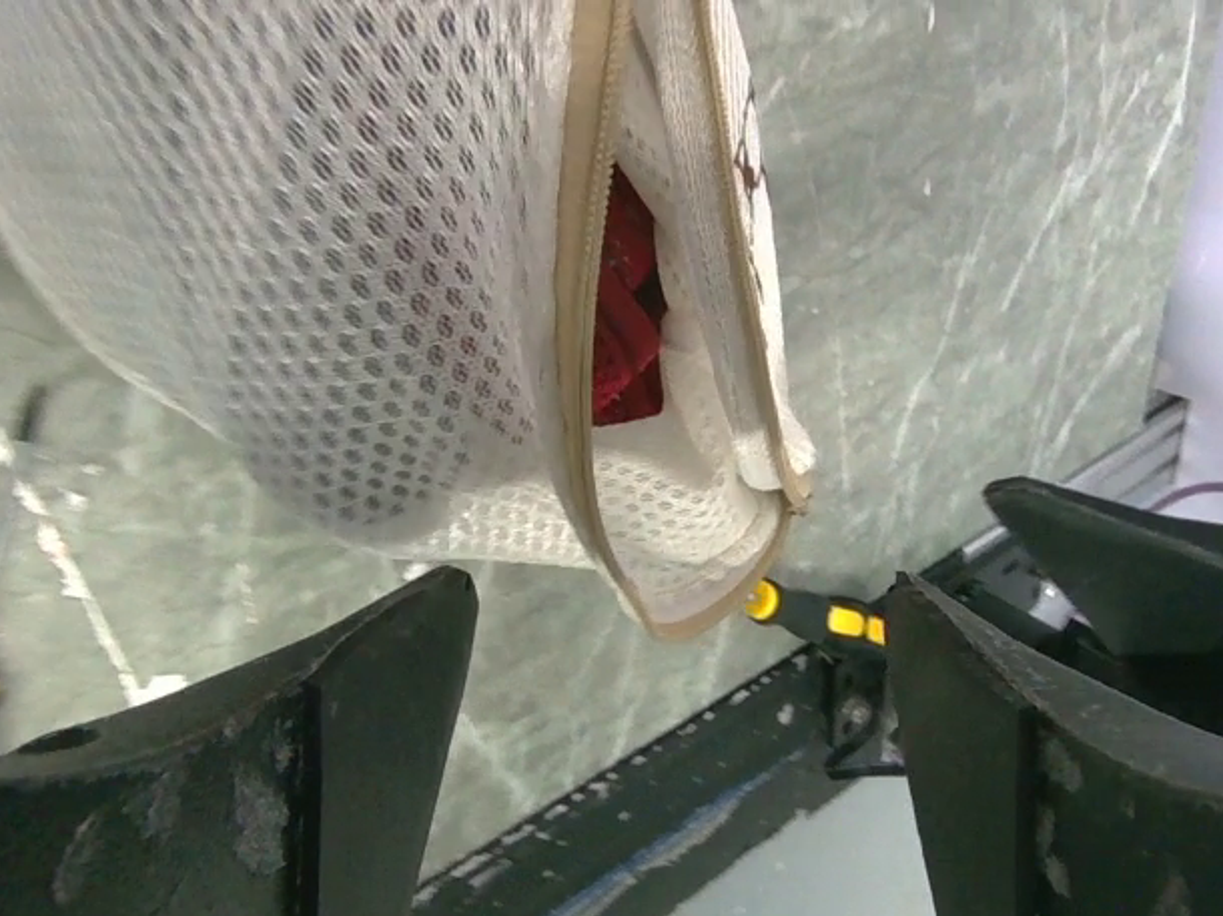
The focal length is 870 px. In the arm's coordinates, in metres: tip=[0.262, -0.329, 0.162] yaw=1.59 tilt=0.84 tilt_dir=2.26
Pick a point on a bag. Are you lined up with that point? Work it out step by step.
Bag: at (297, 181)
Spot straight below the gripper: (355, 390)
Error right in the picture ≈ -0.042 m
Error up in the picture ≈ 0.067 m
Picture right, in the arm's axes = (cos(yaw), sin(yaw)) = (cos(1.59), sin(1.59)) = (-0.019, 1.000)
Picture up, in the arm's axes = (-sin(yaw), cos(yaw)) = (-1.000, -0.019)
Move = error right * picture right + error up * picture up = -0.042 * (-0.019, 1.000) + 0.067 * (-1.000, -0.019) = (-0.066, -0.043) m
New position = tip + move = (0.262, -0.329) + (-0.066, -0.043) = (0.196, -0.372) m
Length of the move = sqrt((-0.066)^2 + (-0.043)^2) = 0.079 m
Lined up (within 0.02 m)? 0.079 >= 0.02, so no
